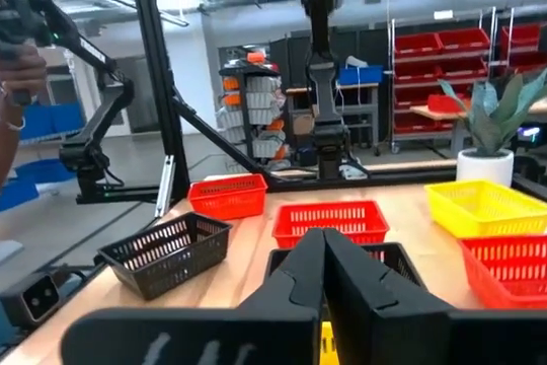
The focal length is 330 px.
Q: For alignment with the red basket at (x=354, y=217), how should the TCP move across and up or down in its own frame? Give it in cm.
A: Right: 9.1 cm, down: 17.4 cm
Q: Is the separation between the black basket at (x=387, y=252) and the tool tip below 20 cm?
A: No
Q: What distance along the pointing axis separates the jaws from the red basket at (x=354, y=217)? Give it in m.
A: About 0.369 m
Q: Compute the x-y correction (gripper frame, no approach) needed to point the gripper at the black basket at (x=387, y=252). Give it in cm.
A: Right: 10.3 cm, down: 15.1 cm
